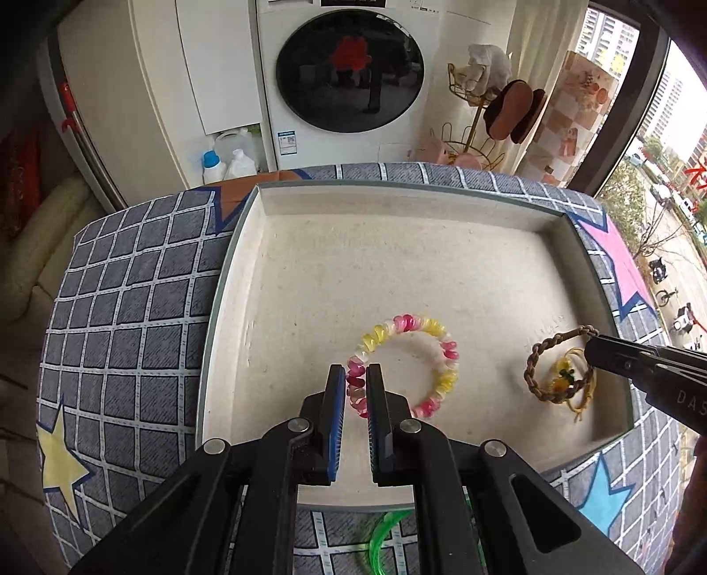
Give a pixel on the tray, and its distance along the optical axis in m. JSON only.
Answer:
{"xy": [230, 309], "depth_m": 0.157}

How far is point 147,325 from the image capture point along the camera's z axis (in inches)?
6.69

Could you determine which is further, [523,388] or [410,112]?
[410,112]

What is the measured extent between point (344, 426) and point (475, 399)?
8.3cm

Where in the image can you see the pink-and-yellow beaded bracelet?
(409,365)

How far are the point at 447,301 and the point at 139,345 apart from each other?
0.237 metres

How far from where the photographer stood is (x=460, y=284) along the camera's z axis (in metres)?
0.193

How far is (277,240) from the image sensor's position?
0.206m

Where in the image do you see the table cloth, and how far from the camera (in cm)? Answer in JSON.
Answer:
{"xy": [124, 318], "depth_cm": 17.0}

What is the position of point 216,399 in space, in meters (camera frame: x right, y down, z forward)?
(-0.078, 0.054, 0.131)

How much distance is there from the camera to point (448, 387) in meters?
0.150

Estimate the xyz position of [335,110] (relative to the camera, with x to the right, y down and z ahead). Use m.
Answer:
(-0.075, -0.677, 0.787)

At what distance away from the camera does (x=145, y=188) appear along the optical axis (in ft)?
2.066

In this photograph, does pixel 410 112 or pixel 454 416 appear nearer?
pixel 454 416

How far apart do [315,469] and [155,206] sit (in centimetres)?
30.8

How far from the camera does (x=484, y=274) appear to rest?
0.649 feet

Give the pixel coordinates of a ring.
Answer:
(385, 535)

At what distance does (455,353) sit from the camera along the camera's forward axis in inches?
6.20

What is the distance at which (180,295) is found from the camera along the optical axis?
183 millimetres

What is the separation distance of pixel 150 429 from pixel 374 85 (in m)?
1.020

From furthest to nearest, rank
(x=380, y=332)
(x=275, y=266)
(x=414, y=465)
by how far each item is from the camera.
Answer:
(x=275, y=266), (x=380, y=332), (x=414, y=465)
